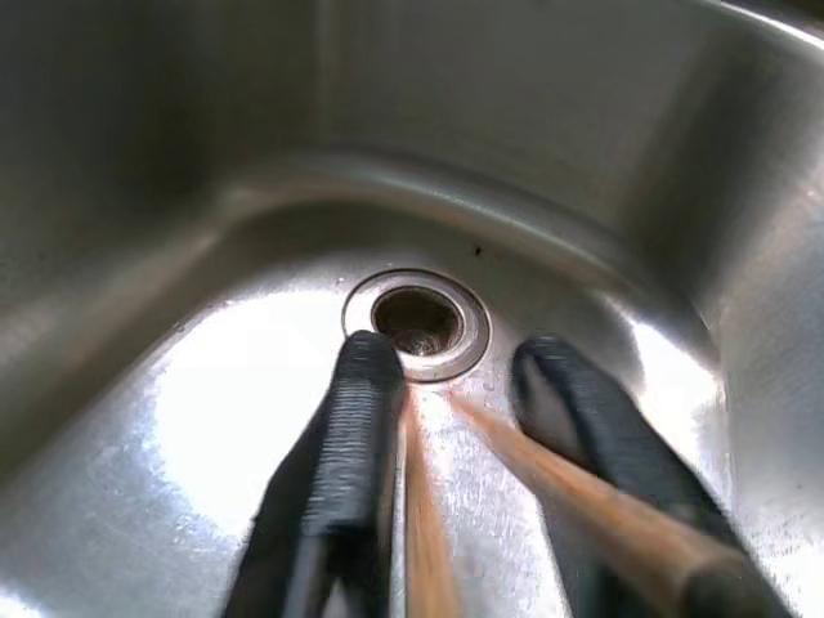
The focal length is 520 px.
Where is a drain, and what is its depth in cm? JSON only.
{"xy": [416, 319], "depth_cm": 37.1}
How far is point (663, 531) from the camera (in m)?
0.060
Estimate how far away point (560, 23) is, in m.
0.325
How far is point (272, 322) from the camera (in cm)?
34.7
